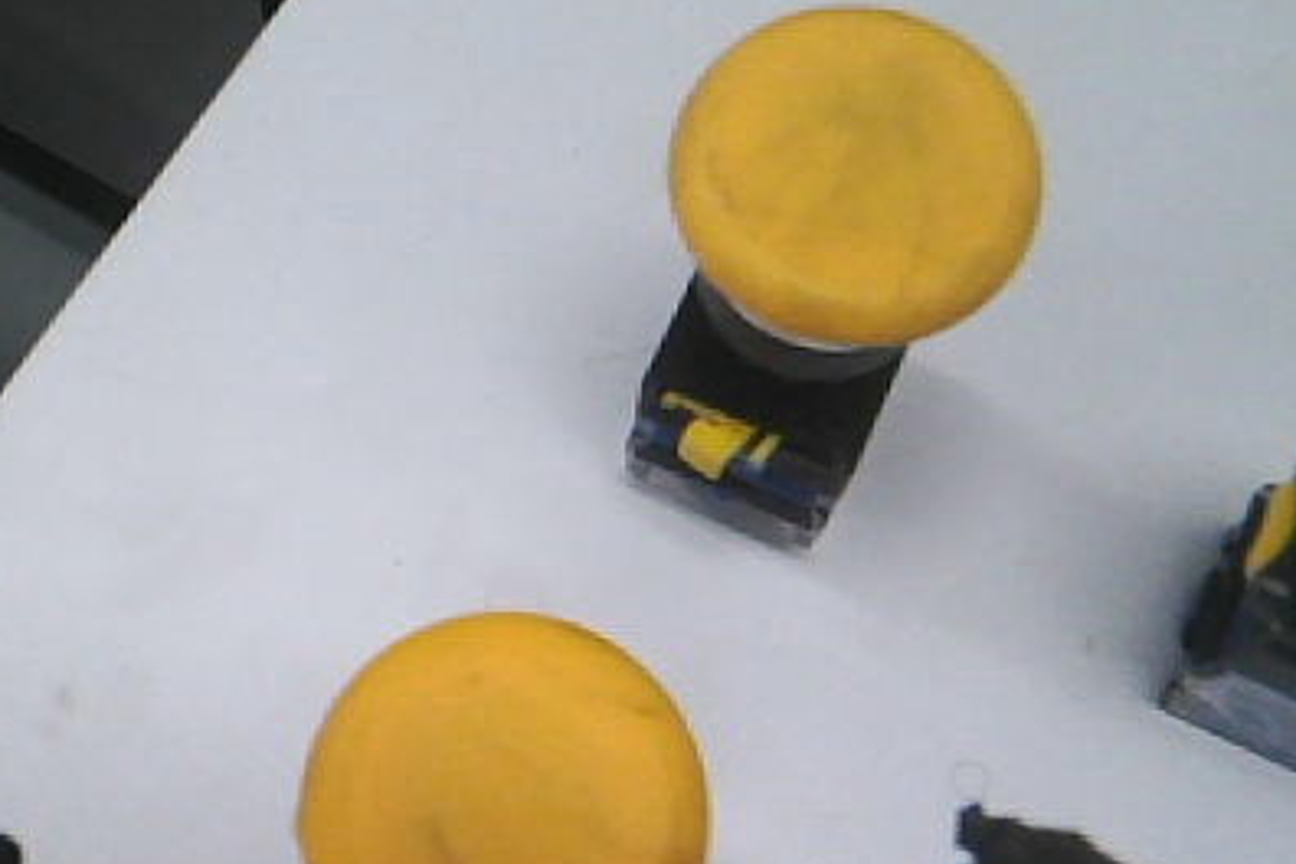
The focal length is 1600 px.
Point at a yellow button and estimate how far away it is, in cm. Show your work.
Position in the image: (502, 826)
Endpoints: (307, 786), (704, 852)
Span in the image = sqrt((704 - 307)^2 + (852 - 786)^2) = 402 px
Physical span: about 3.7 cm
Distance from the camera = focal length * physical span / span in the image = 1600 * 3.7 / 402 = 14.7 cm
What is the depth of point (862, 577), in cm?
23.1
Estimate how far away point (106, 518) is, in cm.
23.6
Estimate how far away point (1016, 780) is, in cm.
22.2
